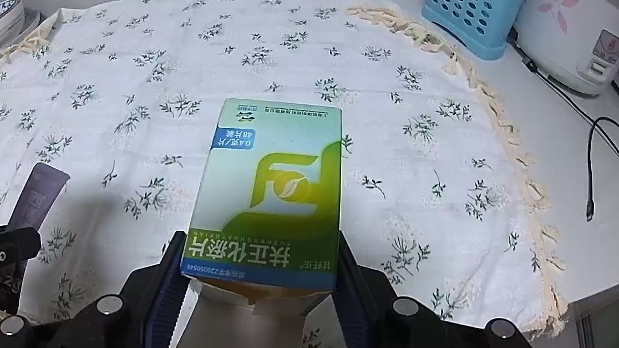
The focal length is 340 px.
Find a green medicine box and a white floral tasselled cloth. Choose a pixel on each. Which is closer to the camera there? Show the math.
Green medicine box: at (267, 206), depth ~ 11.0 cm
White floral tasselled cloth: at (118, 101), depth ~ 39.5 cm
Depths: 11.0 < 39.5
Answer: green medicine box
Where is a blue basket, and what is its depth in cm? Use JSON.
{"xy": [467, 1], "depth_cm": 40.5}
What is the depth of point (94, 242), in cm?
27.6
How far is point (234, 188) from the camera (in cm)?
11.5
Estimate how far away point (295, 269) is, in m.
0.096
